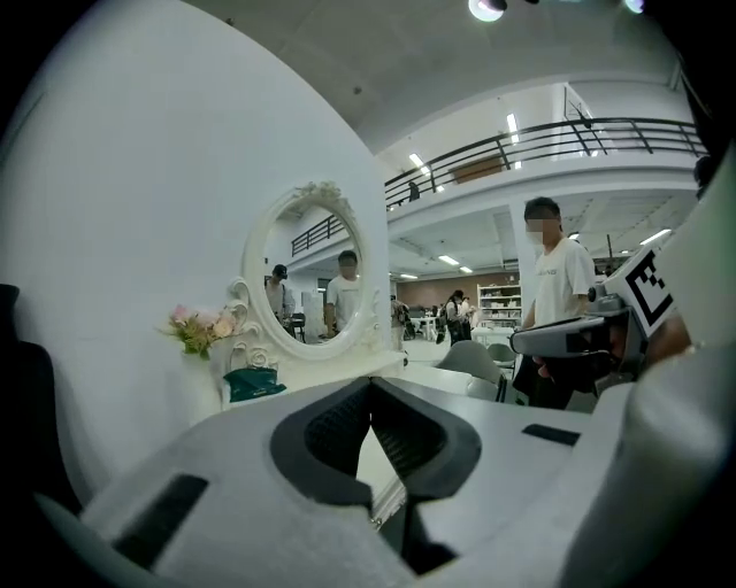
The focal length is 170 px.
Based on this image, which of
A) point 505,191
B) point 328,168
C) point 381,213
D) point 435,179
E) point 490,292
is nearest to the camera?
point 328,168

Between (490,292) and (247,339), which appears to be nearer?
(247,339)

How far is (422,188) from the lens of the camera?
3276 millimetres

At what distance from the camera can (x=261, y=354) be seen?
451mm

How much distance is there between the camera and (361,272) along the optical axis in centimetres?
83.9

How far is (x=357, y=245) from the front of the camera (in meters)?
0.82

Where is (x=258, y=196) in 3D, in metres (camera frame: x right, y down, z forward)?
(-0.363, -0.320, 0.476)

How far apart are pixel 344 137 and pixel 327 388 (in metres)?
1.20

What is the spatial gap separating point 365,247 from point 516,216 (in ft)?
7.75

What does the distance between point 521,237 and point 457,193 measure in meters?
1.20

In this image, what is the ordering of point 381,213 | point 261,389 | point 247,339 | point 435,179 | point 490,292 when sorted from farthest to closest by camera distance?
point 490,292, point 435,179, point 381,213, point 247,339, point 261,389

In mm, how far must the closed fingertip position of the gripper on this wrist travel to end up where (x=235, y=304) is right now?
487

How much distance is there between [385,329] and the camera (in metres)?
0.93

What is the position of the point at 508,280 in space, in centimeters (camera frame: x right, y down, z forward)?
(521.4, -45.8, 538.2)

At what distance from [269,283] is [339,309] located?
0.32 metres

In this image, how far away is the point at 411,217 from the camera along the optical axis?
10.201 ft

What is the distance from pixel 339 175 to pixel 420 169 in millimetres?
3291

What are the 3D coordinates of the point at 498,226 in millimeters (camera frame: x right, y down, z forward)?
(2482, -1264, 2725)

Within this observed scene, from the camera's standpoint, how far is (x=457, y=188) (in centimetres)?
236.8

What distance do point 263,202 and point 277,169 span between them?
0.16 m

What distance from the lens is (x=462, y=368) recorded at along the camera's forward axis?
1157 mm

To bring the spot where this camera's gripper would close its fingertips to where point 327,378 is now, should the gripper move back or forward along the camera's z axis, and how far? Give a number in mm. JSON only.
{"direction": "forward", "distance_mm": 468}

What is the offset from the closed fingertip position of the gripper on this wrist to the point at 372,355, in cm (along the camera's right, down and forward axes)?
(1.3, 25.2, 70.8)

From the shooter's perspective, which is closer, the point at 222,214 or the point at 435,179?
the point at 222,214

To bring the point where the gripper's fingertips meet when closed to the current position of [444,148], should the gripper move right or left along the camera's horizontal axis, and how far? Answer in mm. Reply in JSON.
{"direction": "right", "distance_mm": 1765}

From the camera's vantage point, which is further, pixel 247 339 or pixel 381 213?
pixel 381 213

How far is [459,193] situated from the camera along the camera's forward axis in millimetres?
2341
